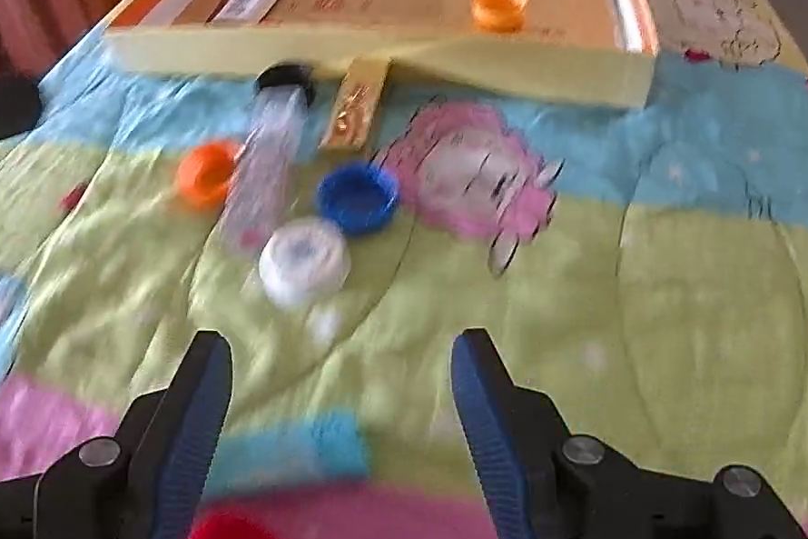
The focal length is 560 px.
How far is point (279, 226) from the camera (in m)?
0.213
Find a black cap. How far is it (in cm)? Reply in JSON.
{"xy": [287, 81], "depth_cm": 26.9}
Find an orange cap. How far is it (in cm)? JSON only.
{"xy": [205, 176], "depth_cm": 24.6}
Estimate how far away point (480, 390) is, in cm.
9.7
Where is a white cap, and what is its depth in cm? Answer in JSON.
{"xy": [304, 257], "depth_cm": 19.6}
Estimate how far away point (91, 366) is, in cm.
19.1
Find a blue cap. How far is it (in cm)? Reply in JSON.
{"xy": [355, 197], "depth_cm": 22.5}
